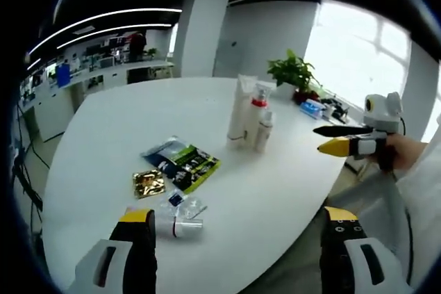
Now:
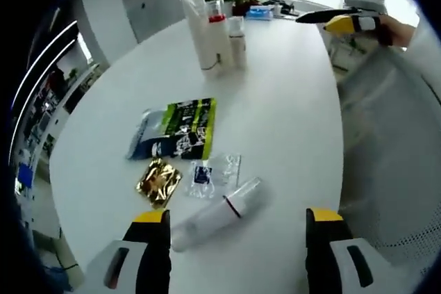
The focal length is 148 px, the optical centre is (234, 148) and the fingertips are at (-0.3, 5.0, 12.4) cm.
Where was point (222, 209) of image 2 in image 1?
[168, 225]
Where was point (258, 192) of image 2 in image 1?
[196, 231]
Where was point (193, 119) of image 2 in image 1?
[197, 166]
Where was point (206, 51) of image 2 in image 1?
[238, 124]
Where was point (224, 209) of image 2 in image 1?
[169, 226]
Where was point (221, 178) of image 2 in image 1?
[184, 210]
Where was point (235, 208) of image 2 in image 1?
[174, 229]
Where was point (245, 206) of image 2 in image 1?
[181, 232]
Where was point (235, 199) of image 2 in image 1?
[178, 225]
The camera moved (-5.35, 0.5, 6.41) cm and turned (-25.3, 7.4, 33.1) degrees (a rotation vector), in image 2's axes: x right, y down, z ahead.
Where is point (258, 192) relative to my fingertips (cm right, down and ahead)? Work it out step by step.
Same point in image 1: (196, 231)
Lens distortion: significant, but it mostly cancels in the depth
Corrected for the turn = (196, 231) rotated by (25.3, -7.4, -33.1) degrees = (212, 173)
Disparity in x = 212 - 258 = -46 px
Pixels from centre = 212 - 234 = -22 px
Depth = (focal length × move right - pixels from centre × move ahead) / disparity = (148 × (-5.35) - (-22) × 6.41) / (-46) = (-791.8 - (-141.02)) / (-46) = -650.78 / (-46) = 14.1 cm
Right of the camera ≈ 2.5 cm
Down from the camera ≈ 4.4 cm
Offset = (right, down, depth) - fingertips = (2.5, 4.4, 14.1) - (-0.3, 5.0, 12.4) = (2.8, -0.6, 1.7) cm
Between the fingers? no
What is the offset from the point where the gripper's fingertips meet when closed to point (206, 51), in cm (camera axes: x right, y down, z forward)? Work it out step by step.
Same point in image 1: (238, 124)
Lens distortion: too large to triangulate
Depth ≈ 21.8 cm
Right of the camera ≈ -4.9 cm
Down from the camera ≈ -17.4 cm
Offset = (right, down, depth) - fingertips = (-4.9, -17.4, 21.8) - (-0.3, 5.0, 12.4) = (-4.6, -22.4, 9.4) cm
Between the fingers? no
